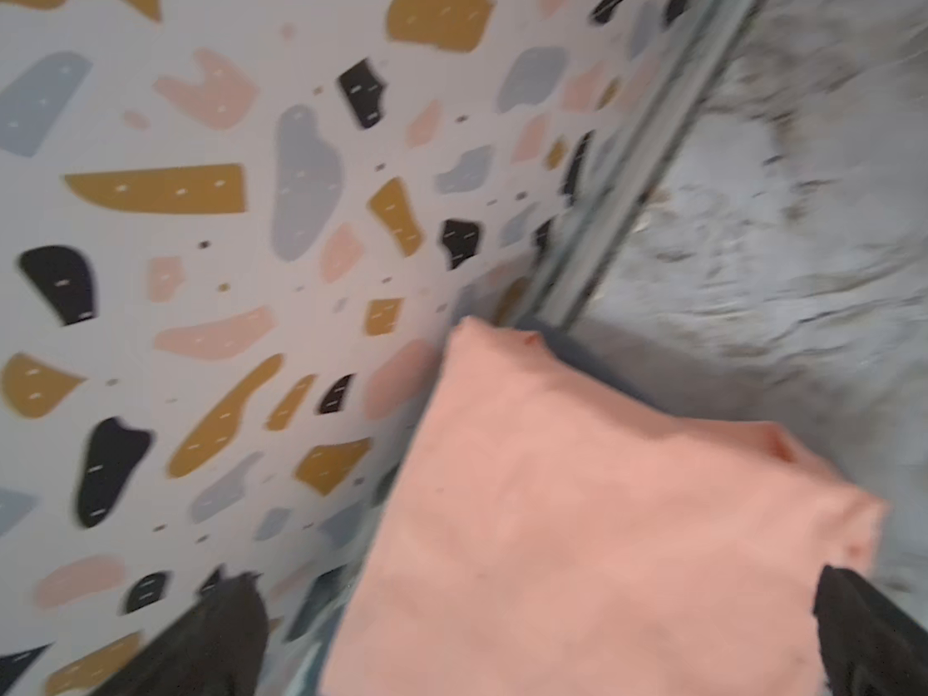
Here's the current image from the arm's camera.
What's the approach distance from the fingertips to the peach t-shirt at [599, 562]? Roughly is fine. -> About 12 cm, forward only.
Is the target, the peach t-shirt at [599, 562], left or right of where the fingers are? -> Right, judging by the image.
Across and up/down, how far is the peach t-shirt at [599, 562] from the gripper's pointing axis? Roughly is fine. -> Go 3 cm to the right and 14 cm down.
